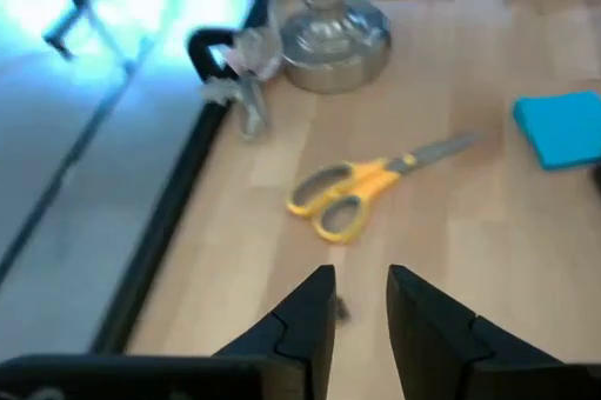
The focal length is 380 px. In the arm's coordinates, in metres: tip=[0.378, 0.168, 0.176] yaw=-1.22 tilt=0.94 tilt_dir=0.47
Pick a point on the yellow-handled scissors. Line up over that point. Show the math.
Yellow-handled scissors: pixel (352, 193)
Spot straight below the gripper: (387, 390)
Offset right in the picture ≈ -0.017 m
Offset up in the picture ≈ 0.158 m
Picture right, in the arm's axes = (cos(yaw), sin(yaw)) = (cos(-1.22), sin(-1.22)) = (0.344, -0.939)
Picture up, in the arm's axes = (-sin(yaw), cos(yaw)) = (0.939, 0.344)
Move = offset right · picture right + offset up · picture up = -0.017 · (0.344, -0.939) + 0.158 · (0.939, 0.344) = (0.143, 0.070) m
New position = tip + move = (0.378, 0.168) + (0.143, 0.070) = (0.521, 0.238) m
Distance to move = √(0.143² + 0.070²) = 0.159 m
Already lined up (within 0.02 m)? 0.159 ≥ 0.02, so no
